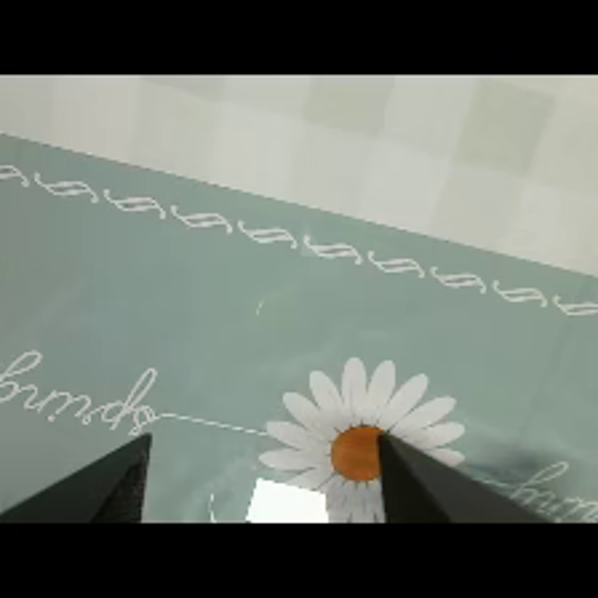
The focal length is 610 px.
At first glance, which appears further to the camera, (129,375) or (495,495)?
(129,375)

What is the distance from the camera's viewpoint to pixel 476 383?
0.355 meters

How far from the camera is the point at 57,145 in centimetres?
30.9

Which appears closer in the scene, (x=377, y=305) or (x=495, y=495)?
(x=495, y=495)

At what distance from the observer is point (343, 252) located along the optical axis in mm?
329

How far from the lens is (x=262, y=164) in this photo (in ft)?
1.030

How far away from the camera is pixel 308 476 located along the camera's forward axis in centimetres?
37.3

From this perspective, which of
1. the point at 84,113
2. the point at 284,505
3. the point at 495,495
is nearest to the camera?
the point at 495,495

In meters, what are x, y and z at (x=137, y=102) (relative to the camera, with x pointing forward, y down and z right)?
(0.303, -0.114, -0.060)

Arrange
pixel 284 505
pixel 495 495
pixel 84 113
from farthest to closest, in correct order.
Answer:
pixel 284 505
pixel 84 113
pixel 495 495

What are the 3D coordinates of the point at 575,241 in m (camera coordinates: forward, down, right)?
(0.329, -0.049, 0.169)

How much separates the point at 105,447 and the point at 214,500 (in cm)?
7.4

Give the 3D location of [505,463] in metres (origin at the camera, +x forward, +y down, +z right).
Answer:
(0.372, 0.079, 0.149)

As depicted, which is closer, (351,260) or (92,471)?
(92,471)

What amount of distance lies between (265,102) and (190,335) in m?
0.129

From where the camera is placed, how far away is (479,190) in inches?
12.60

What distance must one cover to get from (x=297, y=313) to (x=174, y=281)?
7.0 centimetres

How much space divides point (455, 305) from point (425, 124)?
98 mm

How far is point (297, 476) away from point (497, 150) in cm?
21.4

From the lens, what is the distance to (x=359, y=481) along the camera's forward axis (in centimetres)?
37.4

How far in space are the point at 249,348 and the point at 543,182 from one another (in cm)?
17.8

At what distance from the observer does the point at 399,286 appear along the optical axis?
1.102 feet

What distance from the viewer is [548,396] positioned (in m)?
0.358
